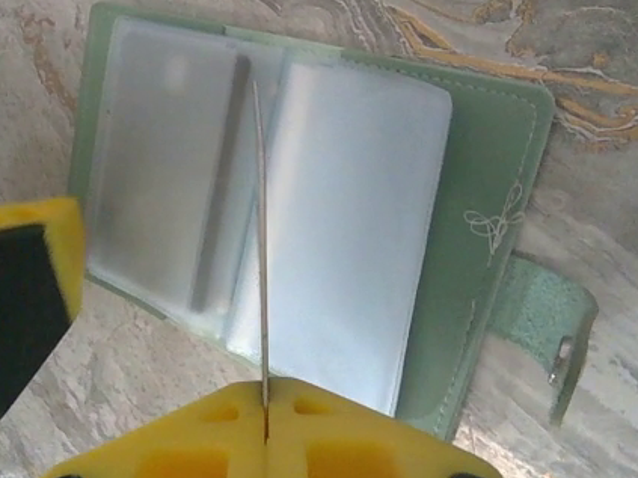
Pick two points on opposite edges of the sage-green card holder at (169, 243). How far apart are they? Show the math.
Physical size ≈ 9.6 cm
Opposite edges: (305, 371), (363, 53)
Size in the image = √((363 − 305)² + (371 − 53)²) = 323 px
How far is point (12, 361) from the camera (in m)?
0.166
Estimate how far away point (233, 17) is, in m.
0.193
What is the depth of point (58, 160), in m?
0.243
